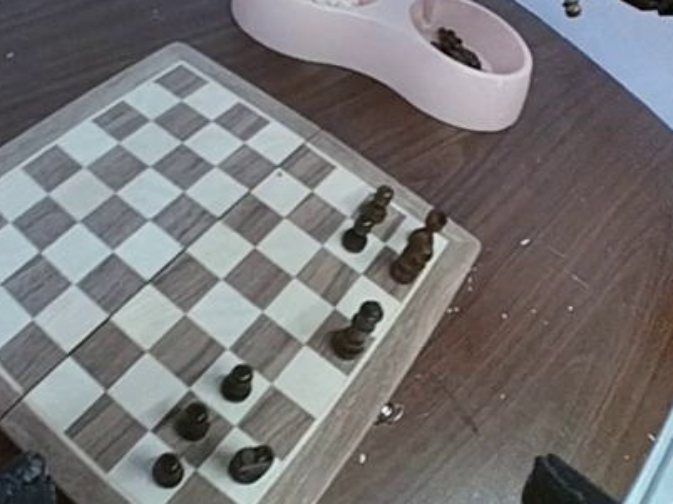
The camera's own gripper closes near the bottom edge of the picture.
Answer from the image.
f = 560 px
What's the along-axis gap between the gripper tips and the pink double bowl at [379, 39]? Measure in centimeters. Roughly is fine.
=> 44
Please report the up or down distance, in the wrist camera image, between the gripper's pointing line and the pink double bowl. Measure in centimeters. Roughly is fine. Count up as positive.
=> +2
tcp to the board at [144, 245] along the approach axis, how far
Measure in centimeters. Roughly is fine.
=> 22
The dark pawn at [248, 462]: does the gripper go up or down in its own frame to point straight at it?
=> down
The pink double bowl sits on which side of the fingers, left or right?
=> right
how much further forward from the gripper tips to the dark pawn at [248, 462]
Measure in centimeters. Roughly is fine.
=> 11
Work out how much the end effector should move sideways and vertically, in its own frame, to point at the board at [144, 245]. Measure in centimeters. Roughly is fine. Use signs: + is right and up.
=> (-8, -7)
